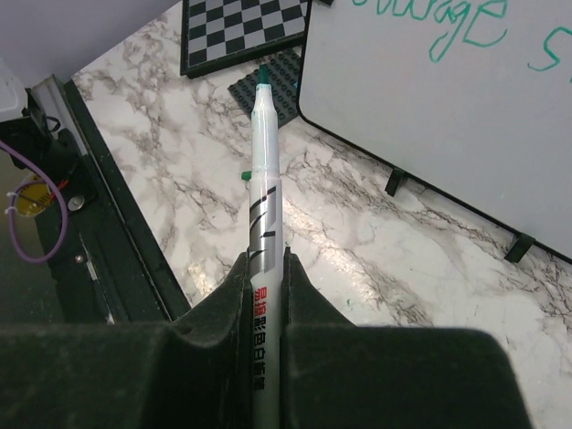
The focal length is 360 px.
Input: Where in the image do you see the chessboard, and how far from the camera (in millimeters)? Write "NOT_FOUND" for anything that's not in the picture.
Output: x=248, y=22, 639 mm
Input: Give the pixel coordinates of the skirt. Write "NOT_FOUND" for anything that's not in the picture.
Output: NOT_FOUND
Input: Which one is more in the foreground, the point at x=540, y=185 or the point at x=340, y=186?
Output: The closer one is the point at x=540, y=185.
Input: In three-dimensional space, how far apart are the point at x=47, y=82 and the whiteboard @ x=449, y=132? Write "NOT_FOUND" for anything that's not in the picture.
Output: My estimate is 807 mm.
